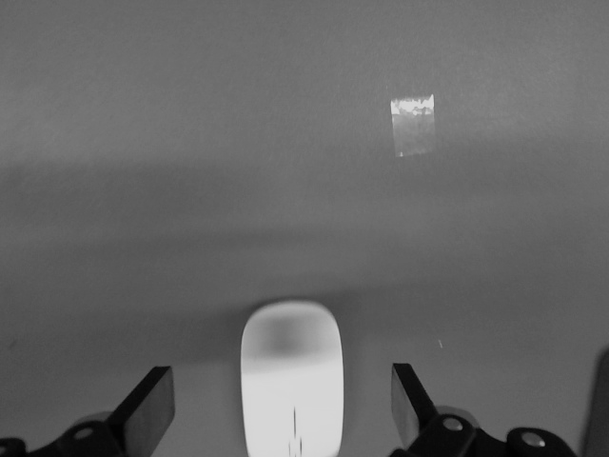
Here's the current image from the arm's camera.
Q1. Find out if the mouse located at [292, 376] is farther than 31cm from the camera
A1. No.

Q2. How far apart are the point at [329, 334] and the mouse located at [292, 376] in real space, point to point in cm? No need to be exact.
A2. About 3cm.

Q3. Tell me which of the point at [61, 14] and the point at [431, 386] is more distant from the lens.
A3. The point at [431, 386].

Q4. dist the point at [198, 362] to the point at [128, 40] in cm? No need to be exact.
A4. About 18cm.

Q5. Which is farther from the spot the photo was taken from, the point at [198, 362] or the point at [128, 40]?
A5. The point at [198, 362].

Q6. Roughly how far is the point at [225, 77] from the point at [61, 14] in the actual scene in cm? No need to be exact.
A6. About 8cm.

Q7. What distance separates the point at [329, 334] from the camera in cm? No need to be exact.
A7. About 21cm.

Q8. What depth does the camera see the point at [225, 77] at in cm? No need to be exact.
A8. About 18cm.

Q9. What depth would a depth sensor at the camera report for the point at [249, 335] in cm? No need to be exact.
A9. About 21cm.

